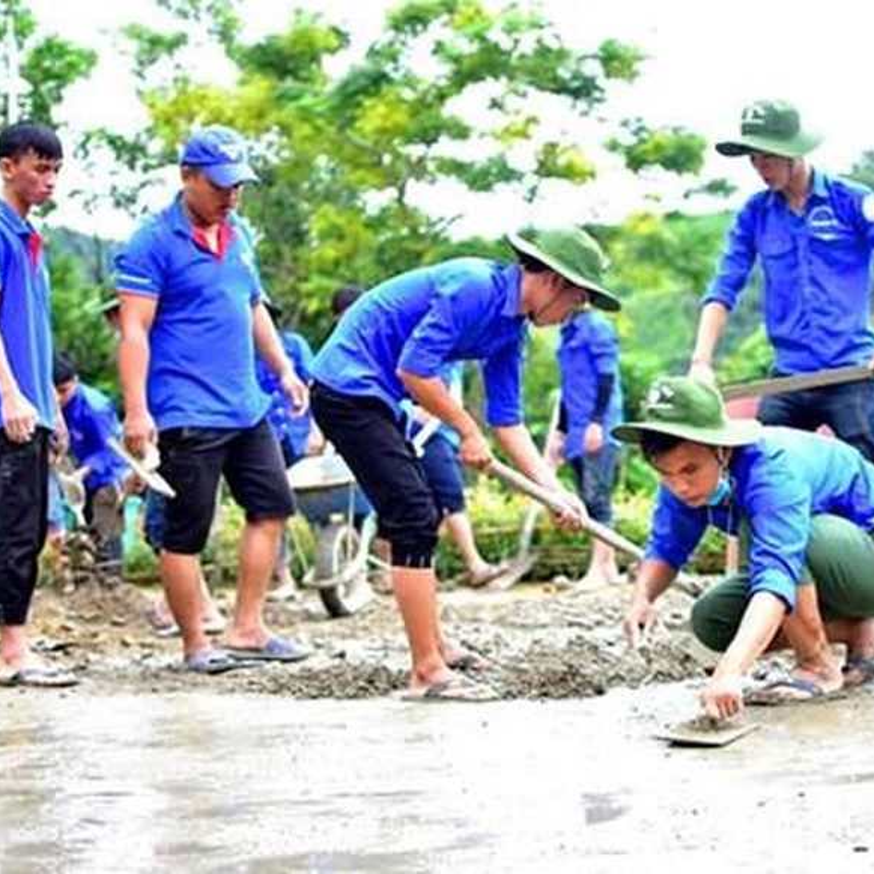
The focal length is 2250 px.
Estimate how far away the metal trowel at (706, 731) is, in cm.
527.7
